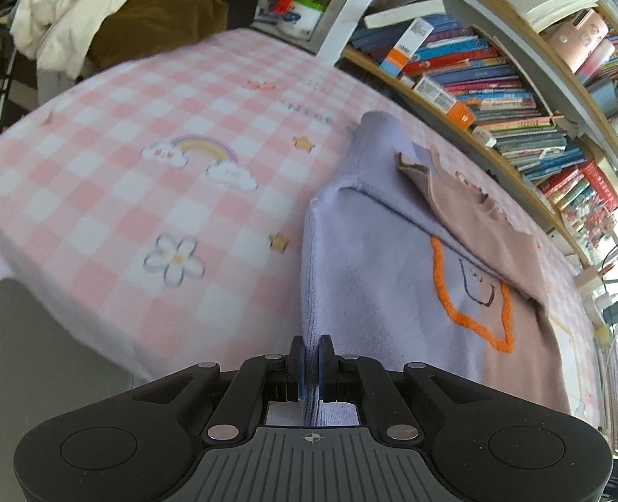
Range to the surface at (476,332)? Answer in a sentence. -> The range from the camera to the surface at (476,332) is 24.8 cm.
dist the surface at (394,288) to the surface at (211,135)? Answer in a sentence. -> A straight line from the surface at (394,288) to the surface at (211,135) would be 21.2 cm long.
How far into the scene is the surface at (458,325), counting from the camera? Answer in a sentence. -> Relative to the camera, the surface at (458,325) sits at a depth of 23.9 cm.
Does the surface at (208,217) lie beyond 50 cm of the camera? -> no
